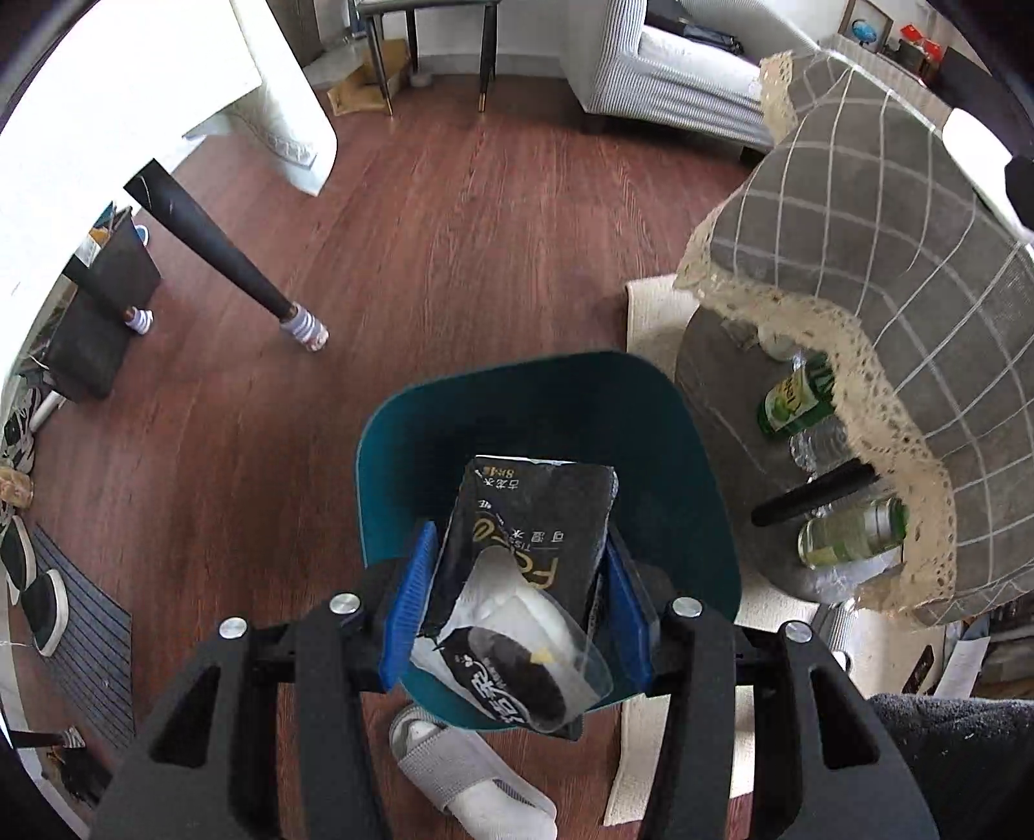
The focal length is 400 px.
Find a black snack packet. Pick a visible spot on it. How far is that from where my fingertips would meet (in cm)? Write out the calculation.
Where the fingertips would meet: pixel (513, 531), depth: about 13.1 cm
Black snack packet: pixel (547, 512), depth: about 11.6 cm
Ahead = object depth - fingertip depth = 11.6 - 13.1 = -1.5 cm
Right of the fingertips: about 1.0 cm
Down from the fingertips: about -1.0 cm
Straight-line distance = sqrt(ahead^2 + right^2 + down^2) = sqrt((-1.5)^2 + 1.0^2 + (-1.0)^2) = 2.1 cm
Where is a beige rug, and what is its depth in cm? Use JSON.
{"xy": [770, 608], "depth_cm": 45.7}
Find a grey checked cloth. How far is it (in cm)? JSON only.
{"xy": [806, 223], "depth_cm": 16.5}
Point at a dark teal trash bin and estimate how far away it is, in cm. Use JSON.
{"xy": [612, 409], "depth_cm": 32.9}
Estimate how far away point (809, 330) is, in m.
0.21
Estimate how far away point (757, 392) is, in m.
0.44
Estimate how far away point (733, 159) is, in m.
0.91
